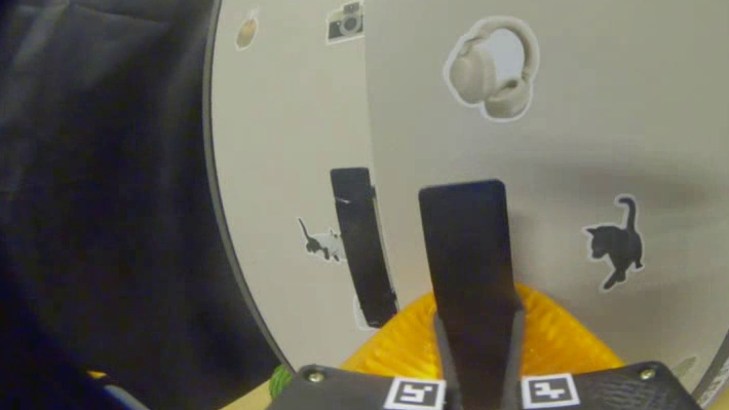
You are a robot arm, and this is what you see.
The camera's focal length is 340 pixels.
I'd like to know the distance between pixel <529, 310> and pixel <356, 91>.
1: 0.038 meters
2: 0.156 meters
3: 0.317 meters
4: 0.076 meters
2
does pixel <529, 310> exceed 0.06 meters in distance from the camera
1: Yes
2: No
1
Could you estimate how far pixel <348, 184> is from the camera?
1: 0.122 meters
2: 0.197 meters
3: 0.076 meters
4: 0.317 meters
2
Depth to pixel <259, 104>, please.
1: 0.112 meters
2: 0.229 meters
2
Depth order question: does pixel <590, 236> come after pixel <356, 91> going away from the camera?
1: Yes
2: No
2
What is the depth value of pixel <228, 119>?
1: 0.084 meters
2: 0.254 meters
3: 0.146 meters
4: 0.441 meters
2
